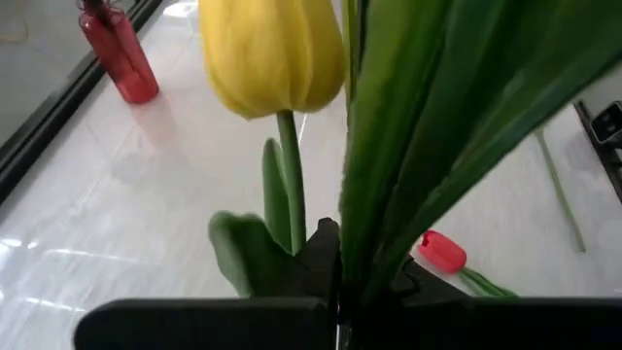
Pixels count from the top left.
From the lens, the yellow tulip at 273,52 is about 8.2 centimetres away.
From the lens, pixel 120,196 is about 36.7 centimetres away.
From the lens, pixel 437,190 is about 6.3 centimetres away.
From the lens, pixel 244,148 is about 41.2 centimetres away.
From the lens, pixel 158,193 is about 37.1 centimetres away.
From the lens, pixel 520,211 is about 37.0 centimetres away.
